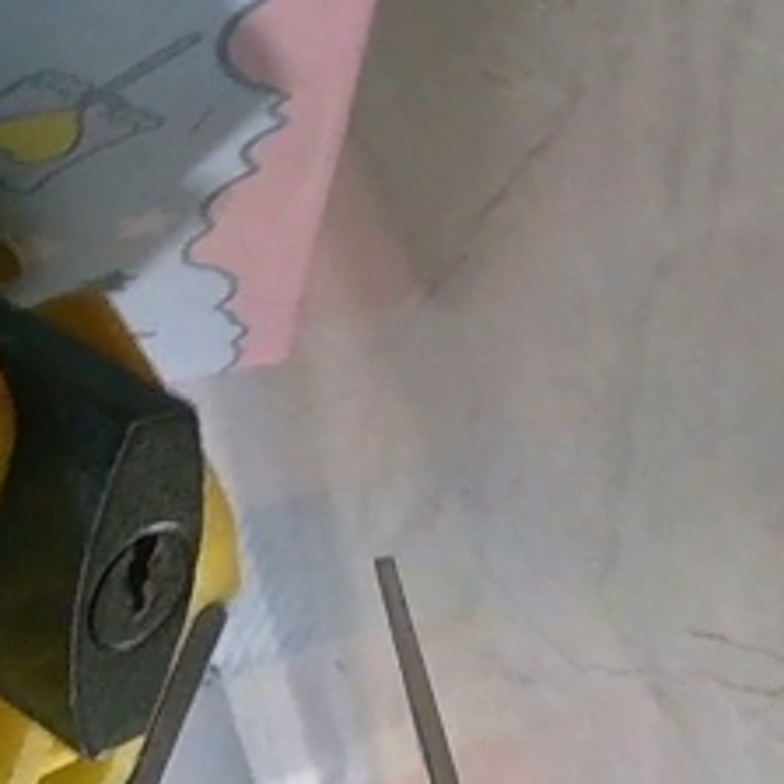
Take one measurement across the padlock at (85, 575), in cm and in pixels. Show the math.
True span ≈ 3.4 cm
Endpoints: (79, 337), (91, 757)
Span in the image = √((91 - 79)² + (757 - 337)²) = 420 px
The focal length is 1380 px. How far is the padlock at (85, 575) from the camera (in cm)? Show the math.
Depth = focal length × true span / span in the image = 1380 × 3.4 / 420 = 11.2 cm
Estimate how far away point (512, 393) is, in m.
0.159
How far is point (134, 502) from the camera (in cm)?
10.5
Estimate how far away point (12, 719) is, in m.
0.121
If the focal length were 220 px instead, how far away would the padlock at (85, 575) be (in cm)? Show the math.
Depth = focal length × true span / span in the image = 220 × 3.4 / 420 = 1.8 cm
